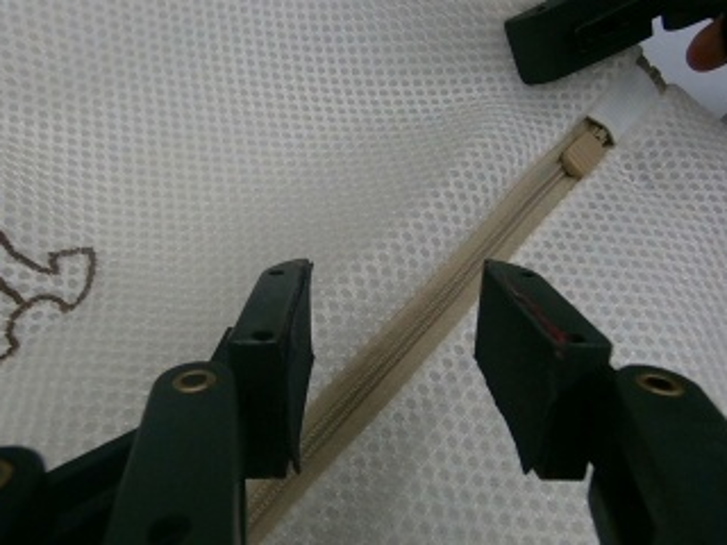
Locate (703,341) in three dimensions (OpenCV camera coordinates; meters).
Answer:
(0.107, 0.022, 0.158)

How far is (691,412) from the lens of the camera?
6.4cm

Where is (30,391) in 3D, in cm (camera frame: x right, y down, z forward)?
(-8.9, 3.2, 12.8)

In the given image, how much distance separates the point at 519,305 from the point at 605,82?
0.141 m

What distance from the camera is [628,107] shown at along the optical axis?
0.183 metres

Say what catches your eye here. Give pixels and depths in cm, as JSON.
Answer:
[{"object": "beige zipper", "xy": [457, 282], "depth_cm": 15.7}]

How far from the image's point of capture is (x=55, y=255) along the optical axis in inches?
6.07

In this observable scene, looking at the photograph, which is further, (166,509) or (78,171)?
(78,171)

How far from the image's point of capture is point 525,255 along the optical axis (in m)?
0.161

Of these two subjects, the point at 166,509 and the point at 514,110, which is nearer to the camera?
the point at 166,509

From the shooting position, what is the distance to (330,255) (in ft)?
0.521

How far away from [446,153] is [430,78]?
37 millimetres

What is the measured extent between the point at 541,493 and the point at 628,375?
64 millimetres

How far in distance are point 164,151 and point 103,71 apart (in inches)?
1.47

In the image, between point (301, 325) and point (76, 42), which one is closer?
point (301, 325)

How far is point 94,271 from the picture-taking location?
0.157 metres

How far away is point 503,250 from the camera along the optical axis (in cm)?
16.2

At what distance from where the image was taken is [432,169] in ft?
0.564
